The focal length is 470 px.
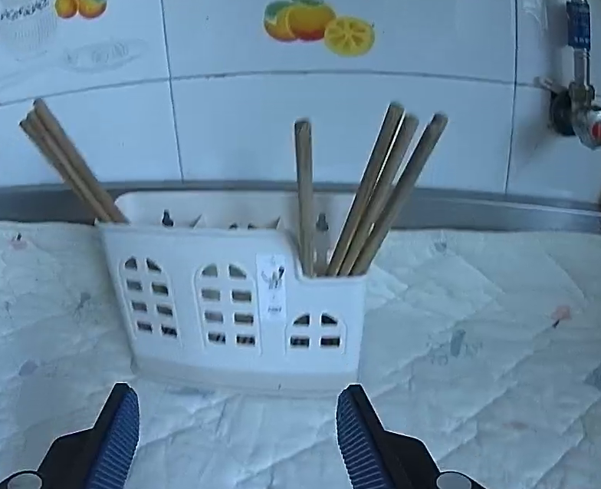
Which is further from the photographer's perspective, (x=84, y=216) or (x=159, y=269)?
(x=84, y=216)

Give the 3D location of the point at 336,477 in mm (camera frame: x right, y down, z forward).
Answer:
(28, 153, 286)

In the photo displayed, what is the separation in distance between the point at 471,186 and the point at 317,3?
0.225 metres

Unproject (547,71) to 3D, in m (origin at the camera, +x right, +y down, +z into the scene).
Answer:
(0.236, -0.163, 0.379)

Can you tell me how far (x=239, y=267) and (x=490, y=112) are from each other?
10.98 inches

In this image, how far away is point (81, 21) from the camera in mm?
418

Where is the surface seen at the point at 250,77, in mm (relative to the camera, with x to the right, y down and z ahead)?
(-44, -159, 428)

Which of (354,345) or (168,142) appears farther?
(168,142)

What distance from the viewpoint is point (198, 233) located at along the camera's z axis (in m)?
0.302

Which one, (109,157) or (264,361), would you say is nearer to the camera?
(264,361)

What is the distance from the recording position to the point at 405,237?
0.439 meters

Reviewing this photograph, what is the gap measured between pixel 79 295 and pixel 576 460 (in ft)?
1.684

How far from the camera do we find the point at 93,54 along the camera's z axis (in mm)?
433

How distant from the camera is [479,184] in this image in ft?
1.443

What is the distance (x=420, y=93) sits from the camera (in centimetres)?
41.1

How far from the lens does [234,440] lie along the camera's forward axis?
1.037ft

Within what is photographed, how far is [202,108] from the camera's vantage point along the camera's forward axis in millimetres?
449

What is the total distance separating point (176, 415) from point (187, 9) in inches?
14.35

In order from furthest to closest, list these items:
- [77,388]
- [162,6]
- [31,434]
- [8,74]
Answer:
[8,74]
[162,6]
[77,388]
[31,434]

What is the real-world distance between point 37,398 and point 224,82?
33.8 cm

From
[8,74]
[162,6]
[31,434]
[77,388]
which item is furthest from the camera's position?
[8,74]

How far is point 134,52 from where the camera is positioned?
0.429 meters

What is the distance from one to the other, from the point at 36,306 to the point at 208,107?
292 millimetres
